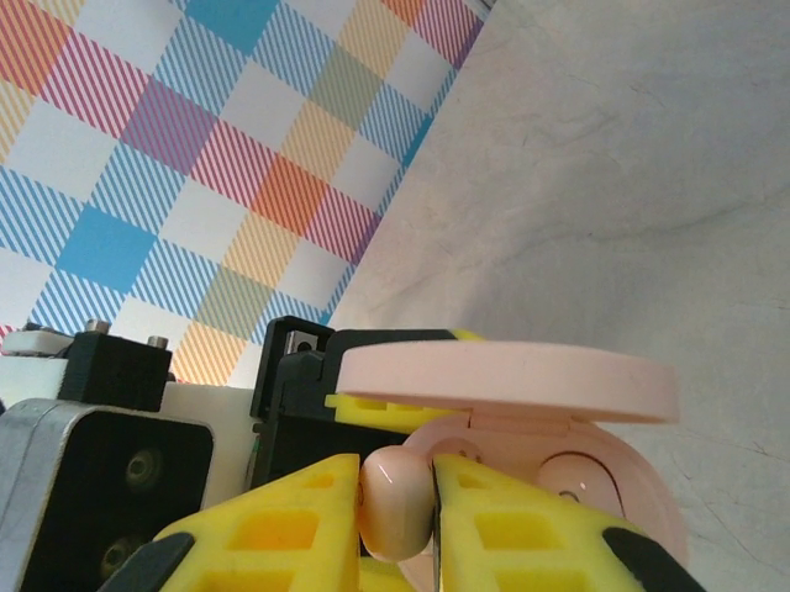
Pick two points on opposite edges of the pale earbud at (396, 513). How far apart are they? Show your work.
Real size ≈ 2.0 cm
Edges: (396, 447), (396, 561)
Size in pixels = 561 − 447 = 114 px
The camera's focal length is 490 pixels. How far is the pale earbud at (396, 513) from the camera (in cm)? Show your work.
Distance = focal length × real size / size in pixels = 490 × 2.0 / 114 = 8.6 cm
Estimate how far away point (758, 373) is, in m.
0.262
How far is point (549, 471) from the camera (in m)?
0.092
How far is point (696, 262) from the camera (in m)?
0.314
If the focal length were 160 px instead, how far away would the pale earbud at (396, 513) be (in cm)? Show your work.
Distance = focal length × real size / size in pixels = 160 × 2.0 / 114 = 2.8 cm
